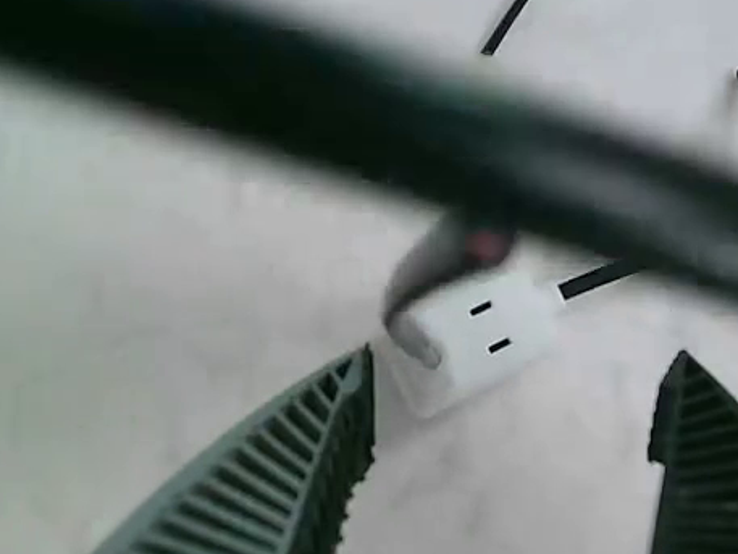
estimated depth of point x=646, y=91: 24.5 centimeters.
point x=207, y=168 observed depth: 24.5 centimeters.
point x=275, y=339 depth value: 23.2 centimeters.
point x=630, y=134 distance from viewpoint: 24.2 centimeters.
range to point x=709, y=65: 24.6 centimeters.
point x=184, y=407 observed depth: 22.9 centimeters.
